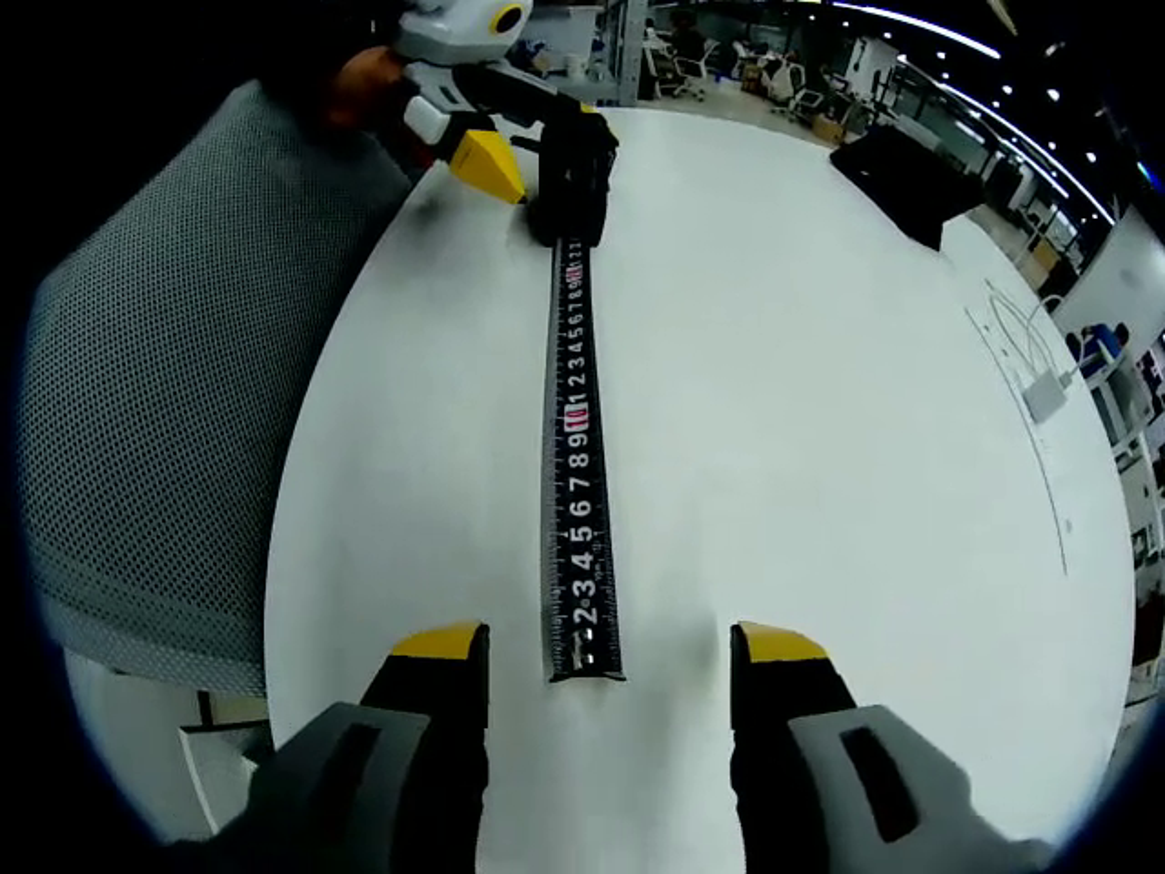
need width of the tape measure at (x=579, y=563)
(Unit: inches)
It's about 1.0 in across.
